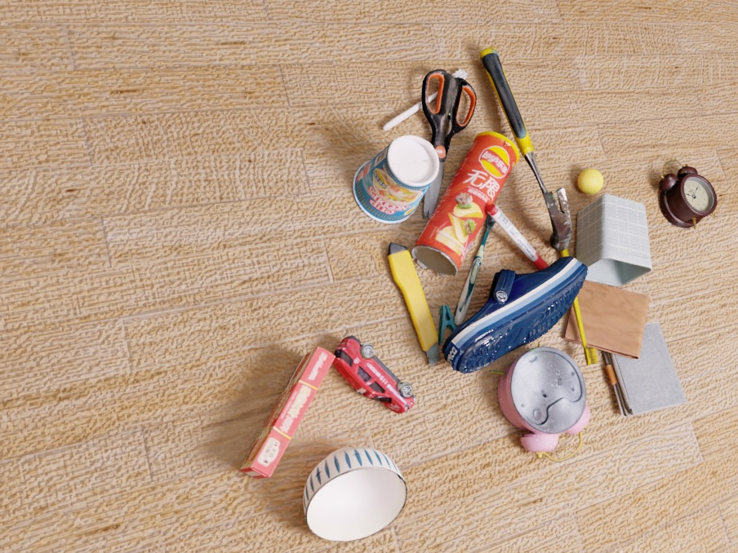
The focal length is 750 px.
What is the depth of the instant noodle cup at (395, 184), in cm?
99.0
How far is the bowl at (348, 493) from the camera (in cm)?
86.2
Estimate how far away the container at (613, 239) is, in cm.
113.0
